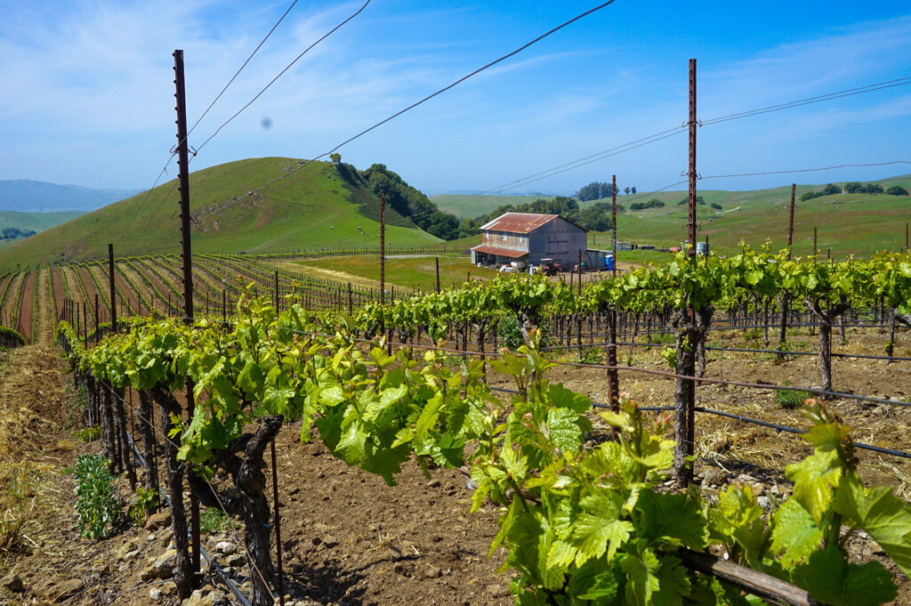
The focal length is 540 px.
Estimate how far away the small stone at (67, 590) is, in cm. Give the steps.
Endpoints: (52, 596), (82, 580)
Actual size ≈ 35.5 cm
Size in the image = √((82 − 52)² + (596 − 580)²) = 34 px
Distance from the camera = focal length × actual size ÷ size in the image = 540 × 35.5 ÷ 34 = 563.8 cm
